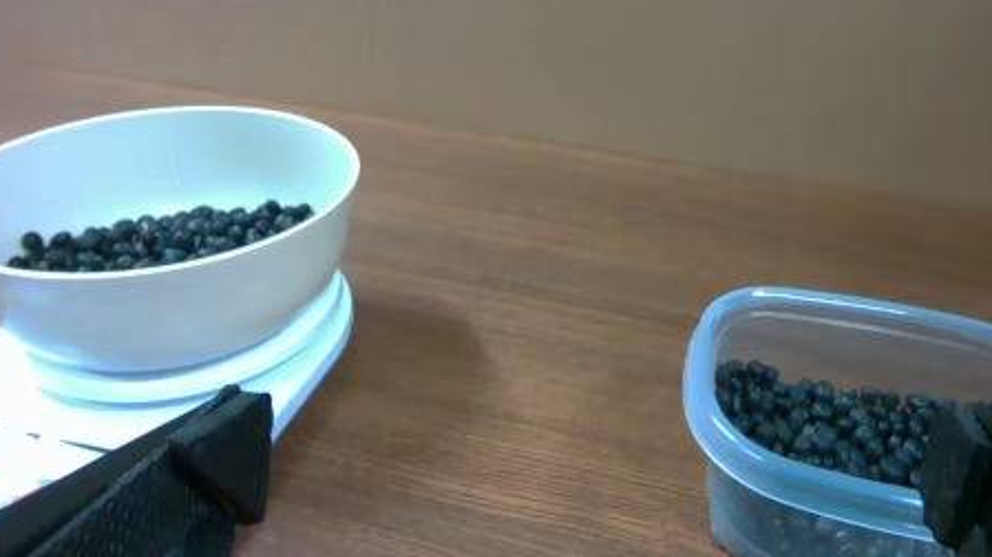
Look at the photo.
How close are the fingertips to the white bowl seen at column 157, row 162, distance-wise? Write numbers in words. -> three hundred seventy-five millimetres
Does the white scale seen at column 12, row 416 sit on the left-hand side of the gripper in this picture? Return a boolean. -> true
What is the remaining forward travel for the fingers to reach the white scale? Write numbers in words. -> one hundred forty-nine millimetres
